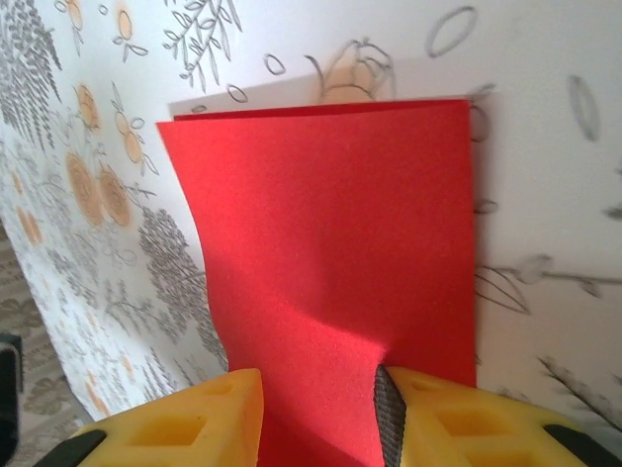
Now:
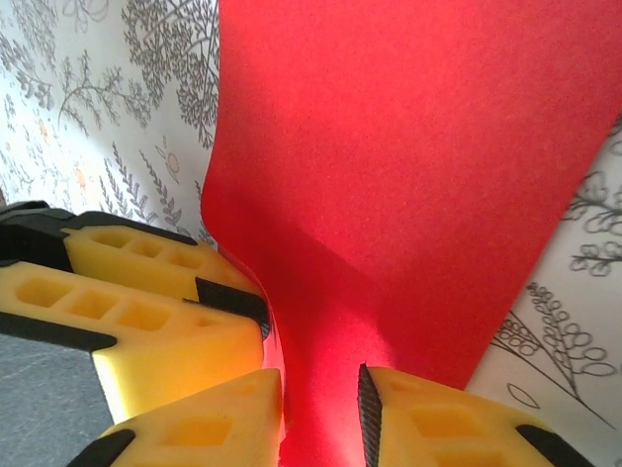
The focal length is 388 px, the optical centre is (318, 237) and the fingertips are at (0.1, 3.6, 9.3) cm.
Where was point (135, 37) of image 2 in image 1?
[159, 284]
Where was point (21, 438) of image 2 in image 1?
out of view
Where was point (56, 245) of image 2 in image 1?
out of view
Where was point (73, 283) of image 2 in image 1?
out of view
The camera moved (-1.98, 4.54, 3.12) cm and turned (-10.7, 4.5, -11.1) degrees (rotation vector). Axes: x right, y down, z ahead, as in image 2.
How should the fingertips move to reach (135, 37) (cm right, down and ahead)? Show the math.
Same point in image 1: (159, 284)
Lens distortion: small
Without the rotation = (159, 284) rotated by (10.7, -4.5, 11.1) degrees = (123, 176)
Shift in y = 176 − 37 = 139 px
Pixels from centre = 176 − 237 = -61 px
Depth = (focal length × move down − pixels from centre × move ahead) ÷ shift = (388 × 4.54 − (-61) × 3.12) ÷ 139 = (1761.52 − (-190.32)) ÷ 139 = 1951.84 ÷ 139 = 14.0 cm
Right of the camera = (x − centre x) × depth ÷ focal length = (135 − 318) × 14.0 ÷ 388 = -6.6 cm
Down from the camera = (y − centre y) × depth ÷ focal length = (37 − 237) × 14.0 ÷ 388 = -7.2 cm
From the fingertips = (right, down, depth) − fingertips = (-6.6, -7.2, 14.0) − (0.1, 3.6, 9.3) = (-6.7, -10.8, 4.7) cm
Between the fingers? no
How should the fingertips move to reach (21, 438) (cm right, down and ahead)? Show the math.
Same point in image 1: out of view, so can't triangulate
Depth ≈ 8.1 cm
Right of the camera = (x − centre x) × depth ÷ focal length = (21 − 318) × 8.1 ÷ 388 = -6.2 cm
Down from the camera = (y − centre y) × depth ÷ focal length = (438 − 237) × 8.1 ÷ 388 = 4.2 cm
From the fingertips = (right, down, depth) − fingertips = (-6.2, 4.2, 8.1) − (0.1, 3.6, 9.3) = (-6.3, 0.6, -1.2) cm
Between the fingers? no
